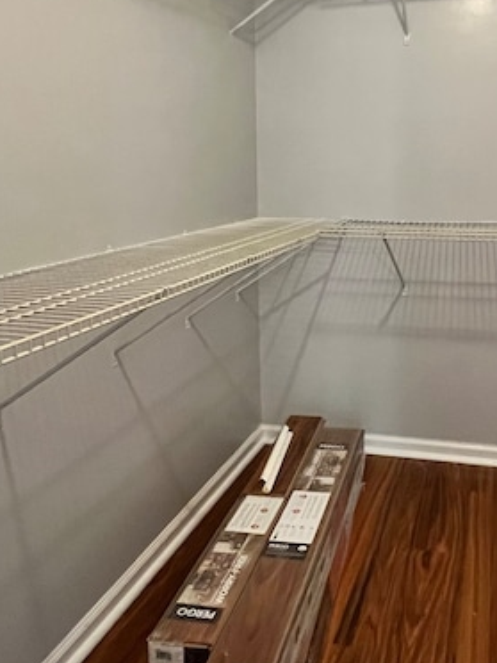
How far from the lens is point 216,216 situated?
210 cm

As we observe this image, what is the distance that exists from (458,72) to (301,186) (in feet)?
2.55

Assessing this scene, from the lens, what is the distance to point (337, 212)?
2.28 m

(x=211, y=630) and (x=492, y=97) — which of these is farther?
(x=492, y=97)

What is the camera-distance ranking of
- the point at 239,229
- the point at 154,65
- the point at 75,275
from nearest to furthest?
1. the point at 75,275
2. the point at 154,65
3. the point at 239,229

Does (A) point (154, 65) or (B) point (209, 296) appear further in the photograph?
(B) point (209, 296)

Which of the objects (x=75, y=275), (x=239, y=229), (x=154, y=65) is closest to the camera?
(x=75, y=275)

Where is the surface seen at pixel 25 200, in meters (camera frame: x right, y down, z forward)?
(-0.46, -0.30, 1.33)

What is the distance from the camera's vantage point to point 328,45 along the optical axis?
6.85 ft

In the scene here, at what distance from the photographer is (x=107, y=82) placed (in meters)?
1.50

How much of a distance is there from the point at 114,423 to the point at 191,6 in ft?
4.26

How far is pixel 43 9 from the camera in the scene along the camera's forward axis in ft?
4.20

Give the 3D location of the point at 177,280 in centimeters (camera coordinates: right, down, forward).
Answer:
(-14, -12, 129)

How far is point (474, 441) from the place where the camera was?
2.29 m

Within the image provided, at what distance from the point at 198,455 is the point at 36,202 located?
44.2 inches

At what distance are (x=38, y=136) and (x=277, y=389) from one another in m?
1.55

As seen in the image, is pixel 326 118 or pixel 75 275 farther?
pixel 326 118

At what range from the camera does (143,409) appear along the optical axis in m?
1.83

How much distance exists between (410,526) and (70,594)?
101 cm

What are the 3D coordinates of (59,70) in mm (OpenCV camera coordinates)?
(-425, -610, 1349)

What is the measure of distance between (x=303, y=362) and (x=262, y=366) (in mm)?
192

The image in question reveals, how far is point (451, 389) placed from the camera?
2.26m

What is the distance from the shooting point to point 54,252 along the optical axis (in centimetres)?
144
